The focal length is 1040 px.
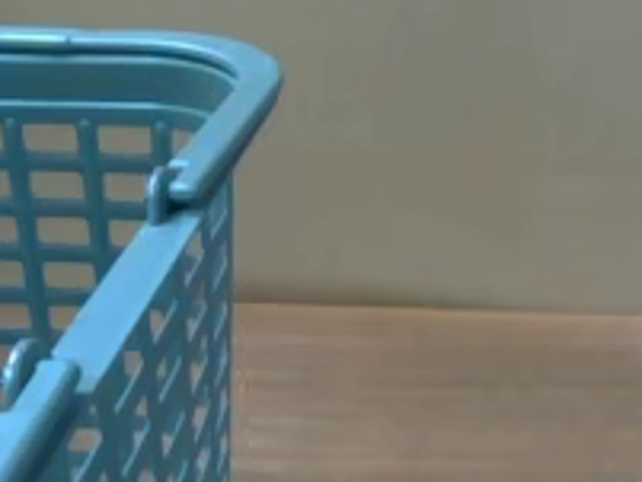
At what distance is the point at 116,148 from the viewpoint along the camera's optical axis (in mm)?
504

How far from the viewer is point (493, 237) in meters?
0.759

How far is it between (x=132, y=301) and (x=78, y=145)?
0.826ft

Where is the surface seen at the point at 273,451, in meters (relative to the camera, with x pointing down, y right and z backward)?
(0.129, -0.027, -0.650)

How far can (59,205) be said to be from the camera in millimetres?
495

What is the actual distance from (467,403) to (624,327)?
0.150 m

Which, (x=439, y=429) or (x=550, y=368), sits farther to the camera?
(x=550, y=368)

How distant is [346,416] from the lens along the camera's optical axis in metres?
0.678

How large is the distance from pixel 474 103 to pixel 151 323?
1.513 ft

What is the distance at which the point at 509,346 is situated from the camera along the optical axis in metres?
0.736

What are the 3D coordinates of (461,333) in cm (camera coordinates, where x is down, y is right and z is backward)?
(6.7, 10.4, -75.4)

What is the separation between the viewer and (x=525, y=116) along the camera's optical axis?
713mm

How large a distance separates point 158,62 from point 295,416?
0.301 m

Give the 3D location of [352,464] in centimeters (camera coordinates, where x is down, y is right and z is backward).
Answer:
(13.5, 2.2, -63.4)

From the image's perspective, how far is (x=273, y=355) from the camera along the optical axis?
747mm

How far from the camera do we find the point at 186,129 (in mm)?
455

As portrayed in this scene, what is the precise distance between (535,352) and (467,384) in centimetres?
6.2

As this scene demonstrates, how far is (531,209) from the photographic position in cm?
74.3

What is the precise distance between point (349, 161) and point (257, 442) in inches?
8.43
